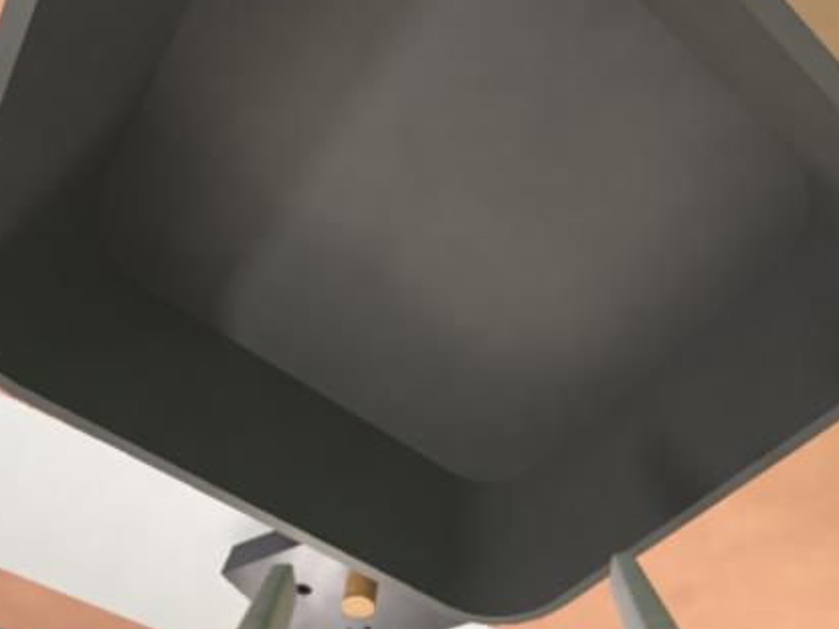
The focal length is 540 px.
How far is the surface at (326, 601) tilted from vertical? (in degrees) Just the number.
90
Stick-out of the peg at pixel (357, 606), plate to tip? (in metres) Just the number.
0.023
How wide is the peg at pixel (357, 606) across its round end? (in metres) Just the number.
0.028
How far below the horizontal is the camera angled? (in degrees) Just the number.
61
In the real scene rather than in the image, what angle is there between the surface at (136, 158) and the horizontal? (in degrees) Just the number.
0
